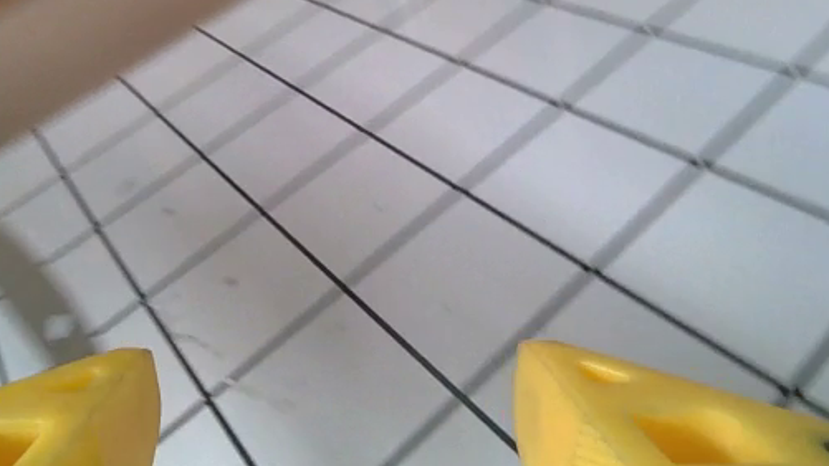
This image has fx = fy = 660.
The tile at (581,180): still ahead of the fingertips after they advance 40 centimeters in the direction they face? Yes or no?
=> No
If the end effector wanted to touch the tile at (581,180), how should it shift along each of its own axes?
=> The fingertips will meet the tile at (581,180) after a gripper-frame move of 6.2 inches to the right, 5.1 inches down and 11.0 inches forward.
